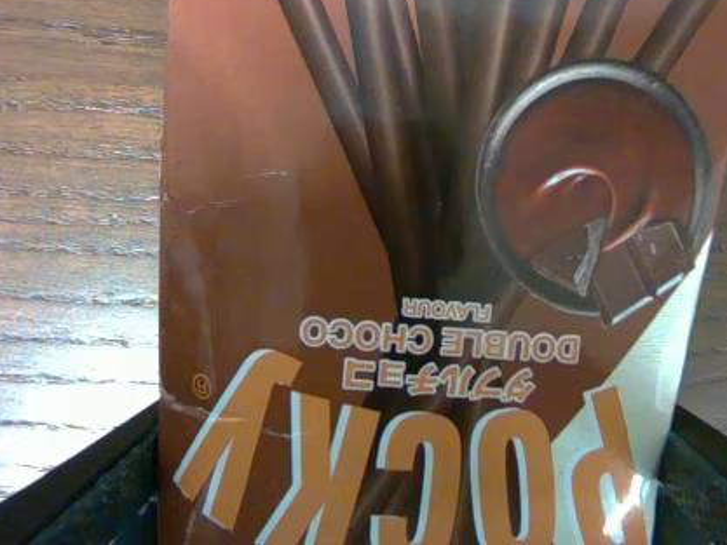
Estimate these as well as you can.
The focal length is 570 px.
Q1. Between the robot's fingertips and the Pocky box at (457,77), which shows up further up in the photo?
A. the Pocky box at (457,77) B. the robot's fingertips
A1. A

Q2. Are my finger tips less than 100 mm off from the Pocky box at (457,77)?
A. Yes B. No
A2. A

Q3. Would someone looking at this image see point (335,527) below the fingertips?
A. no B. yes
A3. B

